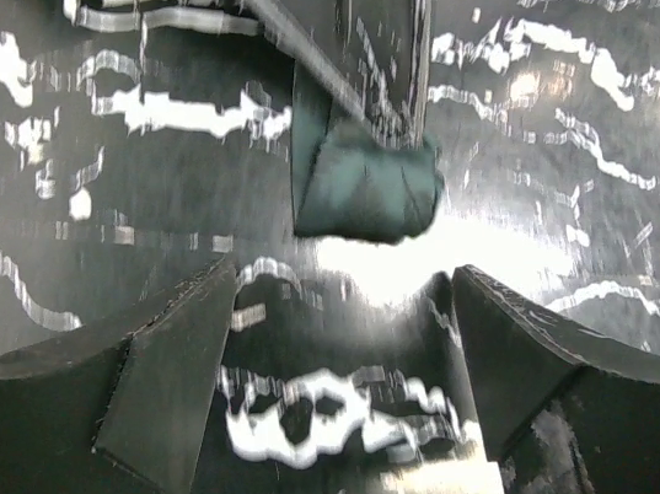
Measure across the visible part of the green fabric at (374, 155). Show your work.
Actual size ~ 4.9 cm
Edge pixels: (292, 150), (436, 160)
Size in pixels = sqrt((436 - 292)**2 + (160 - 150)**2) = 144 px
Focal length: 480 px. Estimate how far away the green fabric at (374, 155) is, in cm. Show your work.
Depth = focal length * actual size / size in pixels = 480 * 4.9 / 144 = 16.3 cm
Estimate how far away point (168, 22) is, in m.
0.17
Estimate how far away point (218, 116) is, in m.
0.16
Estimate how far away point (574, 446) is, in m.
0.07
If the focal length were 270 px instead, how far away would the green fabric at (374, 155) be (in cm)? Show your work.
Depth = focal length * actual size / size in pixels = 270 * 4.9 / 144 = 9.2 cm
